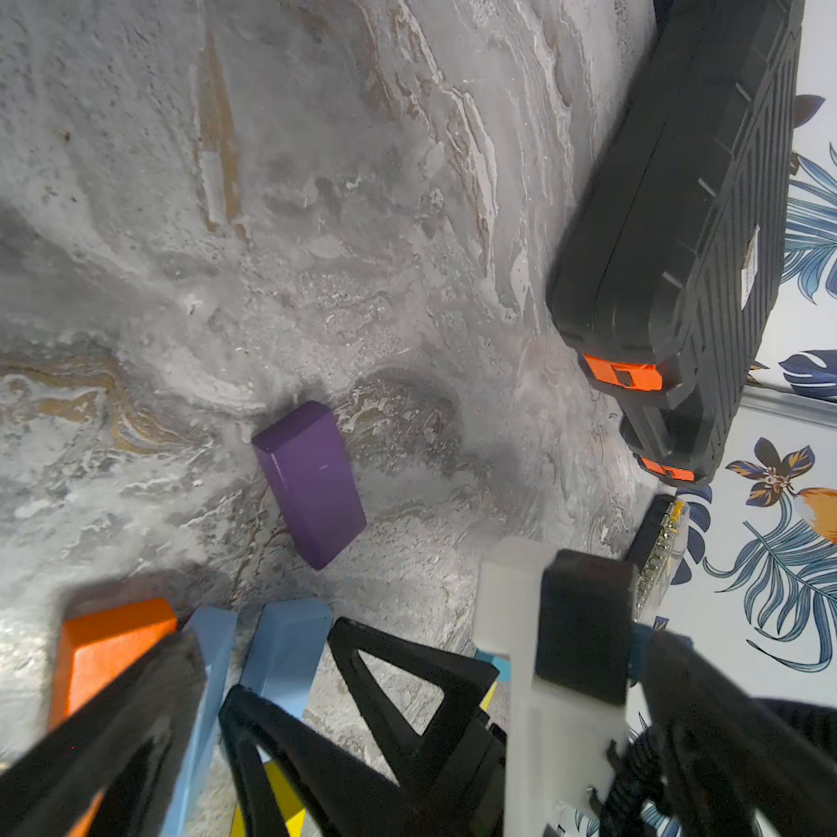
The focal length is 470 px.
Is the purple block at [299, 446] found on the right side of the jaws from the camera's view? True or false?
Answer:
False.
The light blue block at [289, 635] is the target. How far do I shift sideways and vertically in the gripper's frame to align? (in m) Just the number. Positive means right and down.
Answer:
(-0.053, 0.078)
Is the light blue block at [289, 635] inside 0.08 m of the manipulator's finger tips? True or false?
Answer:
False.
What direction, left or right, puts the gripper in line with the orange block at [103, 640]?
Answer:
left
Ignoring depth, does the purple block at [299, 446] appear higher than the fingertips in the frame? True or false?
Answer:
True.
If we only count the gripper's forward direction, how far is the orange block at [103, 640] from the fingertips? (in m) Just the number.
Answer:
0.030
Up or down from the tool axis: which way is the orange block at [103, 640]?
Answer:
down
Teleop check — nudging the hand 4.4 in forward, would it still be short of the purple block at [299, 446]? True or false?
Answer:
False.
